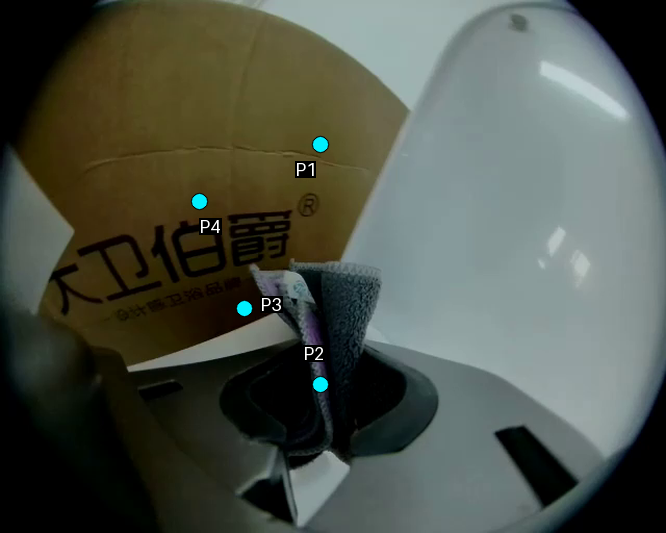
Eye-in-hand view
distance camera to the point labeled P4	114 mm
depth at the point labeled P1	152 mm
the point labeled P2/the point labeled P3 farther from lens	The point labeled P3
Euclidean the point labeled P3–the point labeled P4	192 mm
